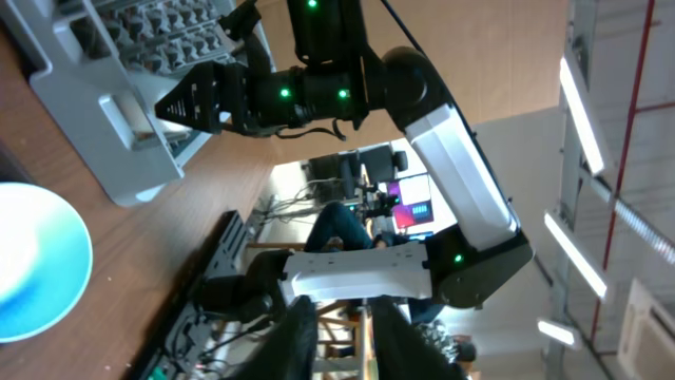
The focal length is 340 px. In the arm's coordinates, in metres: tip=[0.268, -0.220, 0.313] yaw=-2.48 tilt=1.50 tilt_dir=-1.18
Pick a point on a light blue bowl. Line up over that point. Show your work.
Light blue bowl: pixel (45, 242)
Going straight down, the gripper lands at: (315, 314)
Offset right in the image ~ 0.083 m, after correcting for the viewing angle (in raw pixels, the point is left of the landing spot)
Offset up in the image ~ 0.150 m
Image right, in the arm's axes = (cos(yaw), sin(yaw)) = (cos(-2.48), sin(-2.48)) = (-0.789, -0.614)
Image up, in the arm's axes = (-sin(yaw), cos(yaw)) = (0.614, -0.789)
Move = offset right * image right + offset up * image up = 0.083 * (-0.789, -0.614) + 0.150 * (0.614, -0.789) = (0.027, -0.169) m
Target = tip + move = (0.268, -0.220) + (0.027, -0.169) = (0.295, -0.389) m
Distance to move = sqrt(0.027**2 + (-0.169)**2) = 0.171 m
Lined up to begin with (within 0.02 m)? 0.171 >= 0.02, so no
